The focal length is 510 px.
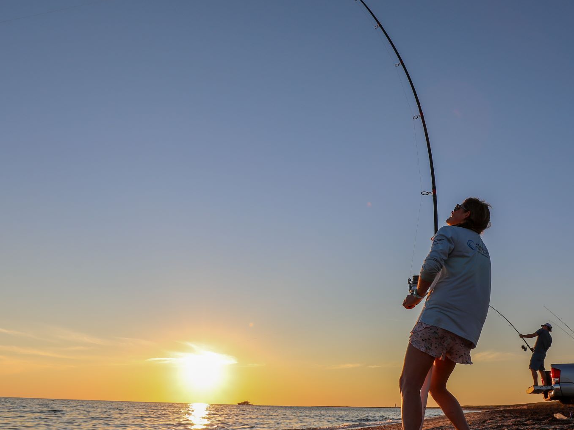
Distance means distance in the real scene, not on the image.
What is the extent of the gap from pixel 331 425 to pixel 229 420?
9.39 metres

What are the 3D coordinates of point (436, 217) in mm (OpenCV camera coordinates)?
(1910, 61, 6287)

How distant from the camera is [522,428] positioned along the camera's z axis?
313 inches

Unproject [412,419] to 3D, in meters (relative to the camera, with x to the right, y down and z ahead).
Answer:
(0.98, 1.60, 3.75)

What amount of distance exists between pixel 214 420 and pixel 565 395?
78.8 ft

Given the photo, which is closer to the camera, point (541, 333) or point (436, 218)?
point (436, 218)

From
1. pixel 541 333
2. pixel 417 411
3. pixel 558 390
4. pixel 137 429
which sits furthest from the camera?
pixel 137 429

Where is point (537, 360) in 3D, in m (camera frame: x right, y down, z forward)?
(6.28, 3.68, 11.99)

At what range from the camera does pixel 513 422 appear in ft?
31.6

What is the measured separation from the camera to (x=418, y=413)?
376cm

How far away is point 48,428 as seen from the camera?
651 inches

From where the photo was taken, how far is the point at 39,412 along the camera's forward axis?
98.5 ft

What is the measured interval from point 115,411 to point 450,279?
38.8 metres

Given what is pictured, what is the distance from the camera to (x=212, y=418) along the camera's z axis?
3288cm

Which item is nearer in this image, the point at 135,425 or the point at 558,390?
the point at 558,390

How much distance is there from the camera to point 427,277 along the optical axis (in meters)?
3.80

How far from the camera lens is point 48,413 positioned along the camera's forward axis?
28.3 metres

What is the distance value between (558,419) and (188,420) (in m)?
21.0

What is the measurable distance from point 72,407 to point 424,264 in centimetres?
4421

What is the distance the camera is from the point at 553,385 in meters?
9.87

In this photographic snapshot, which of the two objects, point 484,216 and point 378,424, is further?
point 378,424

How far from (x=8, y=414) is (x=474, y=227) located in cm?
2807

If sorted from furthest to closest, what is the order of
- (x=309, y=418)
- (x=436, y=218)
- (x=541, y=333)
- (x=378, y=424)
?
(x=309, y=418)
(x=378, y=424)
(x=541, y=333)
(x=436, y=218)
